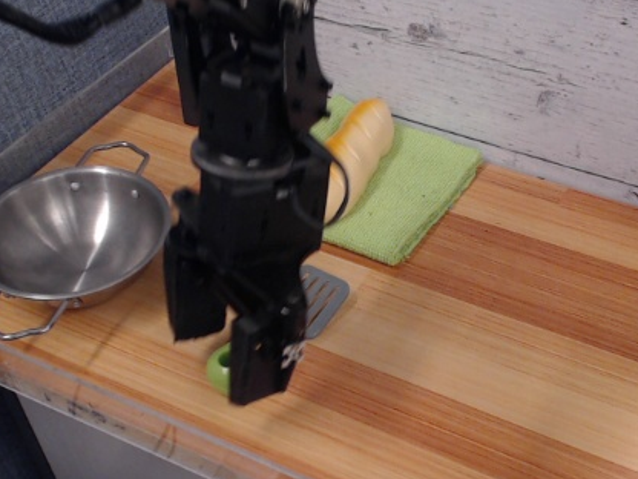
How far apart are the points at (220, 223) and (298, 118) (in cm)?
5.4
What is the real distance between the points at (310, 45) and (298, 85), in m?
0.016
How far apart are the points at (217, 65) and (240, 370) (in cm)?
12.4
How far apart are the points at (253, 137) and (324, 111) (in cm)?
4.1
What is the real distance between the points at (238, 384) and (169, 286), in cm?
6.6
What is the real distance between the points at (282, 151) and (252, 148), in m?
0.019
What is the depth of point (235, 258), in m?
0.381
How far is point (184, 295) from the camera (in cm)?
42.7
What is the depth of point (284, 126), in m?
0.361
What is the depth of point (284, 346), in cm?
37.3
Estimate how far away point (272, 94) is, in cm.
35.0
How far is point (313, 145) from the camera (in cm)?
38.8
